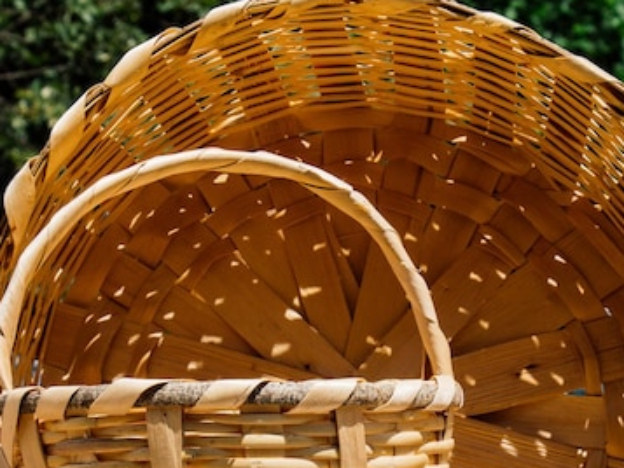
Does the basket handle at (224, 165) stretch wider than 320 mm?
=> no
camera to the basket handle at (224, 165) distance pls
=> 1.048 m
